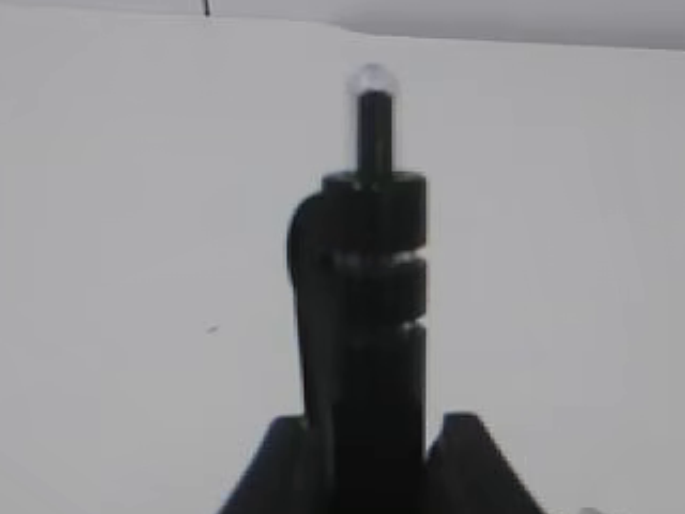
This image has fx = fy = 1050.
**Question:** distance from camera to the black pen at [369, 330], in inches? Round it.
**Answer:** Close to 4 inches.

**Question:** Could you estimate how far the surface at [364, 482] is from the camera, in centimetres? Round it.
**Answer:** 11 centimetres, roughly.

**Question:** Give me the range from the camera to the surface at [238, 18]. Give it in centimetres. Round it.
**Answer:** 88 centimetres.

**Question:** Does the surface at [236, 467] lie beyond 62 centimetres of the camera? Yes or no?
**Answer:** no

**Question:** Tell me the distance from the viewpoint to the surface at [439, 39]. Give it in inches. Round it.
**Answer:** 31 inches.

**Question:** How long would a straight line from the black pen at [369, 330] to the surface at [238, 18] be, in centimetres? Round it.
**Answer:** Looks like 81 centimetres.

